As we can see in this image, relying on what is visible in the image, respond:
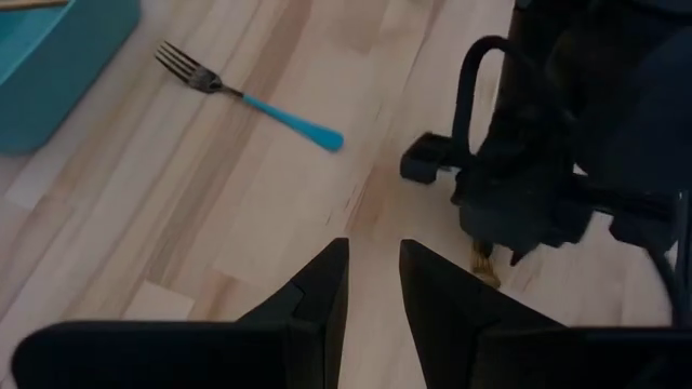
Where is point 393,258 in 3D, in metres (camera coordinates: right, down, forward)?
(0.039, 0.053, 0.306)

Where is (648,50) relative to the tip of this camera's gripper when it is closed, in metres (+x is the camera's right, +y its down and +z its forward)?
(0.096, -0.071, 0.012)

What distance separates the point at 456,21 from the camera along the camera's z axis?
1.266ft

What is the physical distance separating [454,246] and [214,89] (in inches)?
10.22

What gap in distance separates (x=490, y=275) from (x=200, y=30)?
35.1cm

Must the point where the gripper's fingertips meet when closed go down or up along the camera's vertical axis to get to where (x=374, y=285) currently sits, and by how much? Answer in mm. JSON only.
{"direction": "down", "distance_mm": 56}

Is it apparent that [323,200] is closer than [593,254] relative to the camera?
Yes

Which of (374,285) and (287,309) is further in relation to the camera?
(374,285)

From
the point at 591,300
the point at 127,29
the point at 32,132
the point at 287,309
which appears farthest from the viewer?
the point at 591,300

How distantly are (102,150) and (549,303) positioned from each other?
414mm

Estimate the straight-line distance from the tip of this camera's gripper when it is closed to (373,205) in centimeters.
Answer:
20.6

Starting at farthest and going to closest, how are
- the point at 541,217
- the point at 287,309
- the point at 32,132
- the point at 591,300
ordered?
the point at 591,300 → the point at 32,132 → the point at 541,217 → the point at 287,309

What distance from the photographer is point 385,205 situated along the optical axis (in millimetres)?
317

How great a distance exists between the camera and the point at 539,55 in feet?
0.614

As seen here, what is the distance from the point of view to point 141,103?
0.974ft

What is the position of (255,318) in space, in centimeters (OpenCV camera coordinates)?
(-1.6, 2.1, 6.0)

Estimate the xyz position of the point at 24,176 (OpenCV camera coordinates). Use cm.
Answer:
(-24.8, -1.6, 26.6)

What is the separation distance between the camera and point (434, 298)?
77 millimetres

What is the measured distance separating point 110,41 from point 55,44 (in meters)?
0.062

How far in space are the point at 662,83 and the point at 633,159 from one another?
0.106 ft

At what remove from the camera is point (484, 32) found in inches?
15.33

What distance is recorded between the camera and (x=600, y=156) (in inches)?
5.71

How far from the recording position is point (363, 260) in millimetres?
301

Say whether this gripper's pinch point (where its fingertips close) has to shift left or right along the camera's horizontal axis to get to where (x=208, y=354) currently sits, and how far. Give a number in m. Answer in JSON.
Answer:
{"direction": "left", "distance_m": 0.024}

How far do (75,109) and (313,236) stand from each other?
8.73 inches

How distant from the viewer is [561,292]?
1.084 feet

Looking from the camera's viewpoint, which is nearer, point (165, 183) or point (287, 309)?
point (287, 309)
